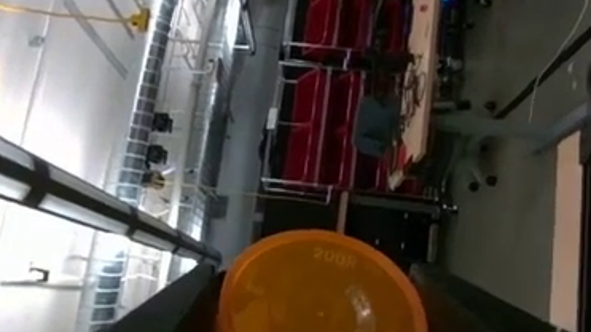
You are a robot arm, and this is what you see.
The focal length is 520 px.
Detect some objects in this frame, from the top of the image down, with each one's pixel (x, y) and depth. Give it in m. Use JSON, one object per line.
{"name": "red fabric chair", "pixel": [346, 90], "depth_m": 4.820}
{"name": "red fabric chair", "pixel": [303, 147], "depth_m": 4.913}

